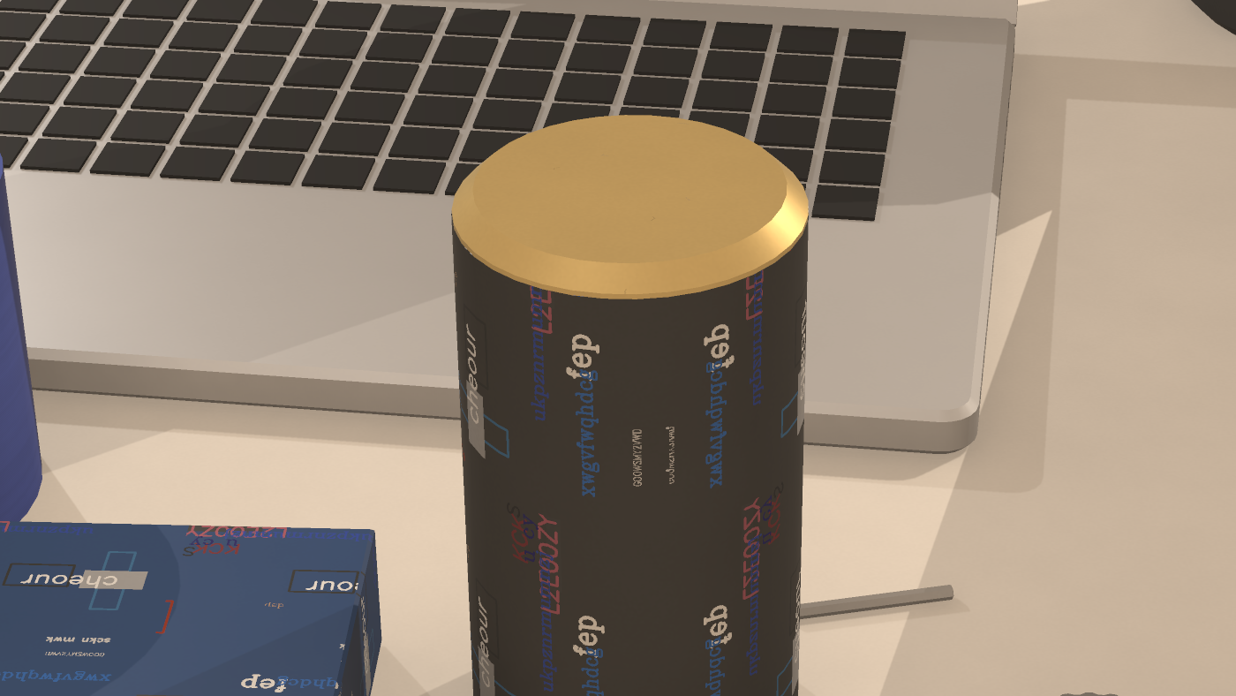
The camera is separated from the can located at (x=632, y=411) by 56.0 cm.
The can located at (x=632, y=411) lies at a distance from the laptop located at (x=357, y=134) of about 29.0 cm.
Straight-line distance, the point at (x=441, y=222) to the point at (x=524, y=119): 5.9 cm.
